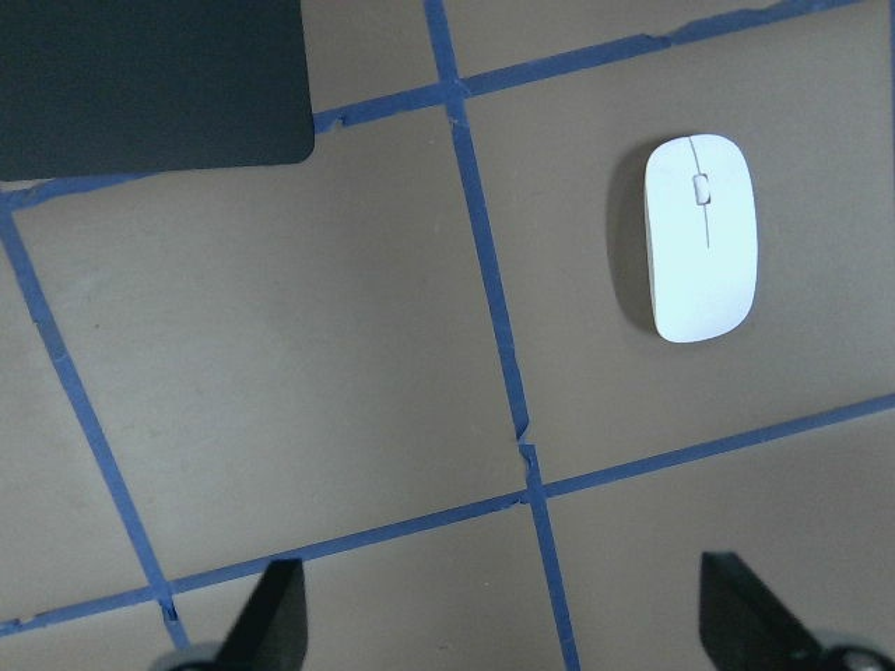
The gripper should point straight at the mouse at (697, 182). How far must it move in each in-plane direction? In mm, please. Reply in plain English. -> The move is 115 mm to the right and 121 mm up.
How far in the gripper's pointing direction does the mouse lie beyond the fingertips? In mm, please. Reply in plain English. -> Roughly 186 mm ahead of the tips.
